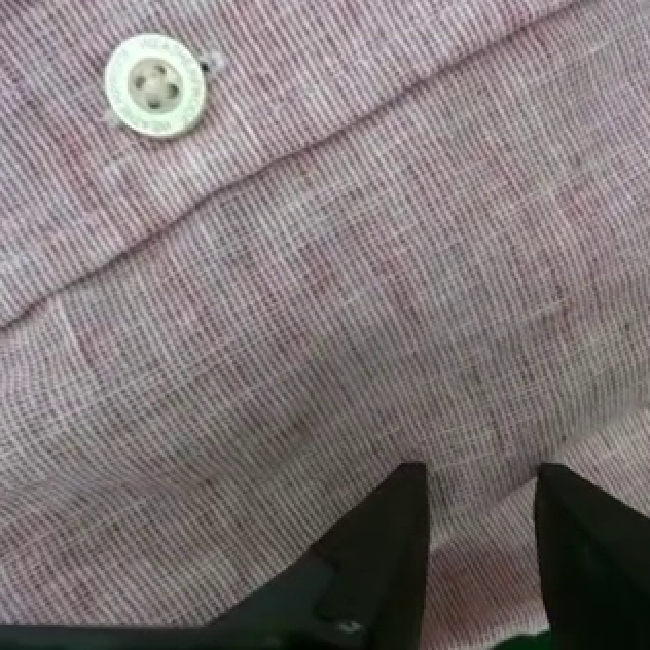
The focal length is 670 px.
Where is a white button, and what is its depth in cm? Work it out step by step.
Location: (153, 70)
Opposite edges: (105, 85), (204, 85)
Span in pixels = 204 - 105 = 99 px
Real span ≈ 1.4 cm
Distance from the camera = focal length × real span / span in pixels = 670 × 1.4 / 99 = 9.5 cm
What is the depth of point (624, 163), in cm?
11.3
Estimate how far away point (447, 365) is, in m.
0.111
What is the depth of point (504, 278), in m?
0.109
